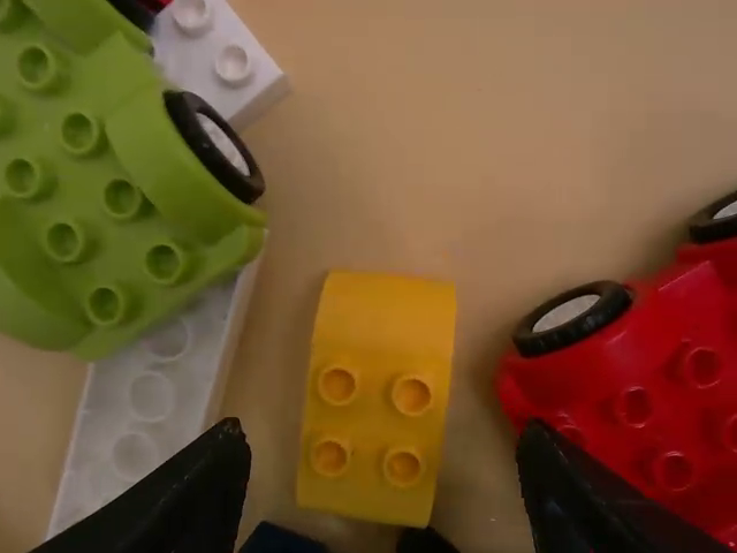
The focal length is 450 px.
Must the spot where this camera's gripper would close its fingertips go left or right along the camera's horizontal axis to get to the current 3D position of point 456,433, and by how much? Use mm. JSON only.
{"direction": "right", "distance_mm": 21}

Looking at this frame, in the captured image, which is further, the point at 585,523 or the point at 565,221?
the point at 565,221

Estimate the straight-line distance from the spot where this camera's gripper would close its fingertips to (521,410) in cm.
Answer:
3.3

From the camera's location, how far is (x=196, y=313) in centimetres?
11.0

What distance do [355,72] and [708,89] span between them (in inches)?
3.50

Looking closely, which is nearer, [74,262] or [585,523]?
[585,523]

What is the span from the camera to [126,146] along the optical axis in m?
0.083

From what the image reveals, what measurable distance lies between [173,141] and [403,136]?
57mm

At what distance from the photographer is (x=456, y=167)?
0.117 metres

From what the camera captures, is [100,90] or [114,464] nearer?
[100,90]

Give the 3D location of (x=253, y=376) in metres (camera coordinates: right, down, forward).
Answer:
(-0.034, 0.026, 0.124)

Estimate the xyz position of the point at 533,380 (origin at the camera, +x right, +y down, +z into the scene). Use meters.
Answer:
(0.034, 0.022, 0.097)

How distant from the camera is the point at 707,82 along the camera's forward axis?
11.1 centimetres

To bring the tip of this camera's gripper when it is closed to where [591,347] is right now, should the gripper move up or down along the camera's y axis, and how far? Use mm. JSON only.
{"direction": "up", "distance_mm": 21}

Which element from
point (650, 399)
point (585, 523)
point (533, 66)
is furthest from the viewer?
point (533, 66)

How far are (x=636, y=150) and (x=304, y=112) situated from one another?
0.086 m

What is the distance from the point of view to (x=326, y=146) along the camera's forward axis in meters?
0.119

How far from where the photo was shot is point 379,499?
0.332ft

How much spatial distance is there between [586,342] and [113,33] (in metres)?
0.118

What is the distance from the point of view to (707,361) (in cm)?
9.3

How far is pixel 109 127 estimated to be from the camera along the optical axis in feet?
0.278

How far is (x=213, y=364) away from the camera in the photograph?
11.1cm

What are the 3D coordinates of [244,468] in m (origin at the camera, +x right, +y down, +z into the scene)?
(-0.028, 0.039, 0.093)

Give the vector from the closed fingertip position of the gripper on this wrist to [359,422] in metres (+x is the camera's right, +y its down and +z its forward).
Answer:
(-0.005, -0.003, 0.005)

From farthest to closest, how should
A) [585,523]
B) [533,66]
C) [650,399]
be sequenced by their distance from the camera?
[533,66] → [650,399] → [585,523]

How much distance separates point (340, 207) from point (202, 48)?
2.02 inches

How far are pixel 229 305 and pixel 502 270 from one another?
0.228ft
